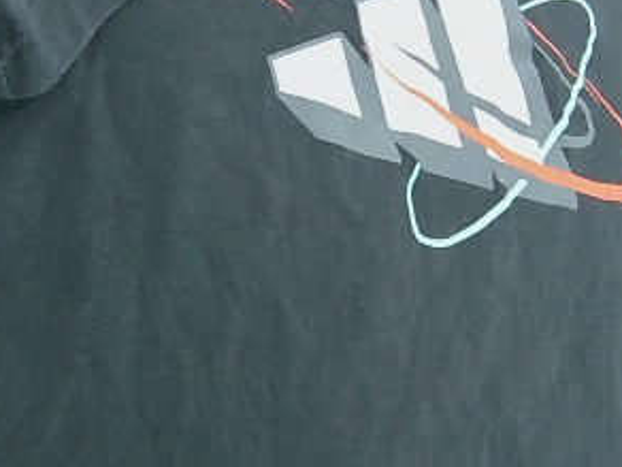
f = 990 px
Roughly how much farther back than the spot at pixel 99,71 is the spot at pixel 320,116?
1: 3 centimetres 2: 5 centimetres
2: 5 centimetres
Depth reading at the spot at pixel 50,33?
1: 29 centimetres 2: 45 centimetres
1: 29 centimetres
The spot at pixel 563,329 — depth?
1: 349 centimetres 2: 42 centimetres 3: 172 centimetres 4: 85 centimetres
2: 42 centimetres
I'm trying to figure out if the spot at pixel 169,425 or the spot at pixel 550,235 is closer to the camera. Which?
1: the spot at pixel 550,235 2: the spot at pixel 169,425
2: the spot at pixel 169,425
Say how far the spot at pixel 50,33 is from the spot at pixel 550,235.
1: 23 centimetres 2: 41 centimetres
1: 23 centimetres
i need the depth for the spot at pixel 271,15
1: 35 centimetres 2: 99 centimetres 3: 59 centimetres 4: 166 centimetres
1: 35 centimetres
